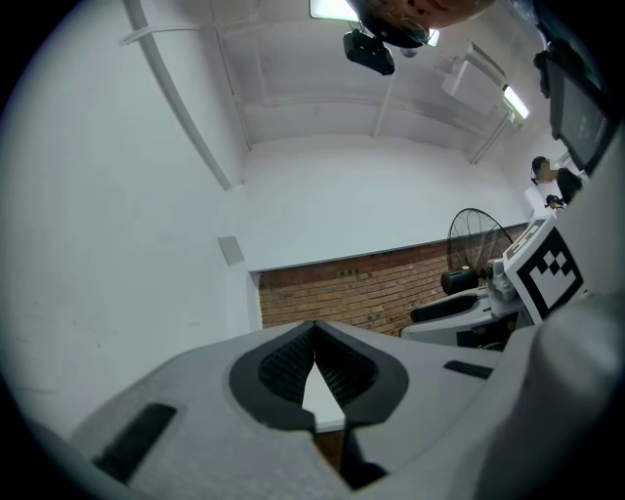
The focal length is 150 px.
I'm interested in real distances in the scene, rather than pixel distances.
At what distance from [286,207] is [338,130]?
143.1 cm

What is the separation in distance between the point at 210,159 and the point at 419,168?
7.549 ft

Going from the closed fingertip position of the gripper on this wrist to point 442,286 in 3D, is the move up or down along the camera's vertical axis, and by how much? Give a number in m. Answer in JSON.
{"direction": "down", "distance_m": 0.170}

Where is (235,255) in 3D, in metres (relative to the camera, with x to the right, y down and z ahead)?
(-0.575, 0.046, 1.021)

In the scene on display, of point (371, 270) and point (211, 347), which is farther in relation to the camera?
point (371, 270)

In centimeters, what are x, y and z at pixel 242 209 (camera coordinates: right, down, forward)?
(-57.9, -32.8, 112.1)

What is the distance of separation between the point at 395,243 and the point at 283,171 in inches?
51.40

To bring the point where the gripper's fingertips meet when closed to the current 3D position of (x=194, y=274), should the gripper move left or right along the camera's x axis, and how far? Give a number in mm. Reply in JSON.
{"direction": "left", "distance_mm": 651}

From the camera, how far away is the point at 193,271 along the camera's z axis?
0.67 metres

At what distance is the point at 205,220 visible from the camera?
0.83m

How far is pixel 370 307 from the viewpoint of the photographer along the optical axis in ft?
3.71

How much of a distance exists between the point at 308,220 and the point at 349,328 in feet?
3.86

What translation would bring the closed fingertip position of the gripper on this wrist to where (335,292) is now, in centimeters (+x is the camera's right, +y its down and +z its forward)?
(17.6, 30.4, 106.8)

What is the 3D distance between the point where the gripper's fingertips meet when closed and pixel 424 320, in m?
0.16

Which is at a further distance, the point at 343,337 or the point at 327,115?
the point at 327,115

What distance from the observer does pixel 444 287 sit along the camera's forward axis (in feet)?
2.22

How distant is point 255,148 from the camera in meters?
1.59

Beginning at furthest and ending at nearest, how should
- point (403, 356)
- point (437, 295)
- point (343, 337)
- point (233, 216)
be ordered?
point (437, 295), point (233, 216), point (343, 337), point (403, 356)

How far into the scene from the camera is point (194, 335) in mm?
552

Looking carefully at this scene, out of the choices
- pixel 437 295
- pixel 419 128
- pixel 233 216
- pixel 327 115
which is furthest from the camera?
pixel 419 128

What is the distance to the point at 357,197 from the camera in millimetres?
1327

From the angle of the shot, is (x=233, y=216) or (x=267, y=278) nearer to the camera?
(x=233, y=216)

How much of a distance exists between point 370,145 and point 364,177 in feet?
2.24

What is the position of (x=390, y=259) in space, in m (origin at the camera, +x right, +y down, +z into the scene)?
(0.716, 0.093, 1.277)

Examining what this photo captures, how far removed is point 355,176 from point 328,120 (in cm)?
92.2

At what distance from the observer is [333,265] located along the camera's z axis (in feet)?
4.13

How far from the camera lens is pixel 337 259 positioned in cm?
114.9
